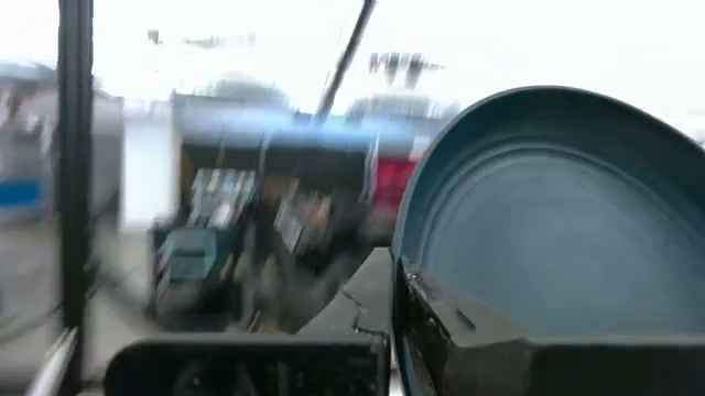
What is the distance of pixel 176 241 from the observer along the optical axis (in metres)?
2.429

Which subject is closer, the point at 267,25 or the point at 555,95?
the point at 555,95

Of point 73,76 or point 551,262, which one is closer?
point 551,262

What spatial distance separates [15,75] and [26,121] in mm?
500

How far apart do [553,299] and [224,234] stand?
2591mm

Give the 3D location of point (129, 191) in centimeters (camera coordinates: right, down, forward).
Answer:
(-260.7, -8.3, 408.6)

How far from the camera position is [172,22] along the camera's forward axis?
11.750 feet

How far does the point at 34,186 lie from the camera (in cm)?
349.7

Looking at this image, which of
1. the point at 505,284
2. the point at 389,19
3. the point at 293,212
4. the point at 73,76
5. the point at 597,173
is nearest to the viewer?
the point at 505,284

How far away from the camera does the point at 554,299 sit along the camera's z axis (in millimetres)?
141

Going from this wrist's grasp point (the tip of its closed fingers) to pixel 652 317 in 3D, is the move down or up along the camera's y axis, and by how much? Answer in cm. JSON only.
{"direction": "down", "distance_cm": 3.1}

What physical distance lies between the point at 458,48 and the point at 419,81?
474 mm

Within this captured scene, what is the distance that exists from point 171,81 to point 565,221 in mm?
4328

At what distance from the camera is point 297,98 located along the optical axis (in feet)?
12.005

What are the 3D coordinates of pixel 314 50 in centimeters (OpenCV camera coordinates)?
(-39.5, -148.4, 351.9)

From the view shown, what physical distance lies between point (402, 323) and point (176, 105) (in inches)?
169.56

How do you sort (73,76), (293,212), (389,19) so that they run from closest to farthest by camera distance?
(73,76) < (293,212) < (389,19)

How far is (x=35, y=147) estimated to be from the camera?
358.1 centimetres

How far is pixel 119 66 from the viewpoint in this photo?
376.9 centimetres

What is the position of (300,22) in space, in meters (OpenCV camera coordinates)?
(-0.531, -1.736, 3.469)

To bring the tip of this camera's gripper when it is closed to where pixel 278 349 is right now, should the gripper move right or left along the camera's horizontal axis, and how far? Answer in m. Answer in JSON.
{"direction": "left", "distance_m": 0.018}

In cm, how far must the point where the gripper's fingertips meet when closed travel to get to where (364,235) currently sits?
38.8

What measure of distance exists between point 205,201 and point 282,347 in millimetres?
2809

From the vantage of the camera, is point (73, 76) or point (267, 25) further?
point (267, 25)

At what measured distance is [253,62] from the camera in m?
3.619

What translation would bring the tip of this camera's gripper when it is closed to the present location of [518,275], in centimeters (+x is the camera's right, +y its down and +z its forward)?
(5.6, 1.2, 3.4)

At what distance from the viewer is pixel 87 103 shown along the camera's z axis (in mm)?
537
